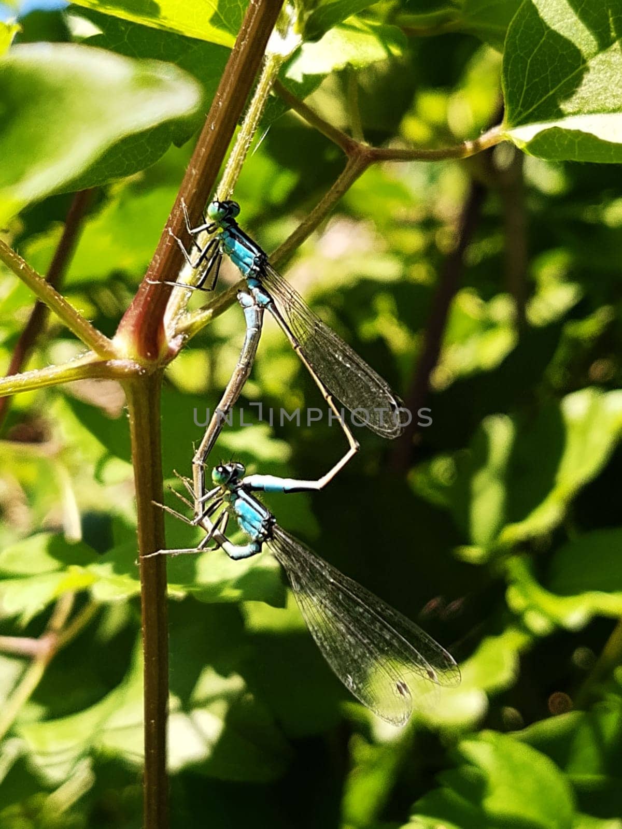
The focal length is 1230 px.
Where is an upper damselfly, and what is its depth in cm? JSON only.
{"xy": [297, 330], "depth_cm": 10.4}
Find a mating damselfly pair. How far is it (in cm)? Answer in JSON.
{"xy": [311, 578], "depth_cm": 9.7}
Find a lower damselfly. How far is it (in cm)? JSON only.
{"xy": [330, 602], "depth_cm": 9.8}
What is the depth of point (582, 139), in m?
0.074
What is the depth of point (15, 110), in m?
0.055
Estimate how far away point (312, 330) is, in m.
0.104
